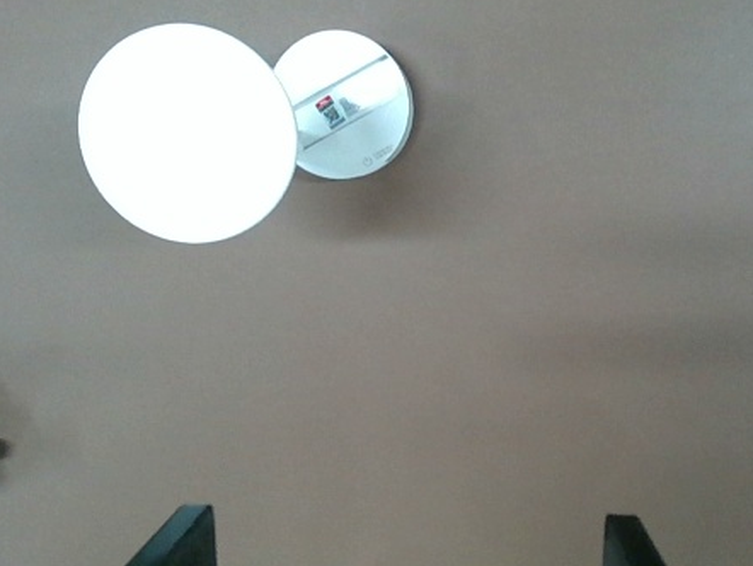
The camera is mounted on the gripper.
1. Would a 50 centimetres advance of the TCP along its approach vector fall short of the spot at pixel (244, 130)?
No
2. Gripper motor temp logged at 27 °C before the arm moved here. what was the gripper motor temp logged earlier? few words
27 °C
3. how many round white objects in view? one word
Two
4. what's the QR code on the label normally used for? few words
scanning with a phone
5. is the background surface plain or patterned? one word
Plain
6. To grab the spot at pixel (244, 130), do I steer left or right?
Left
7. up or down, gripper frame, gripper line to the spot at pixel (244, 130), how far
Up by 13.8 centimetres
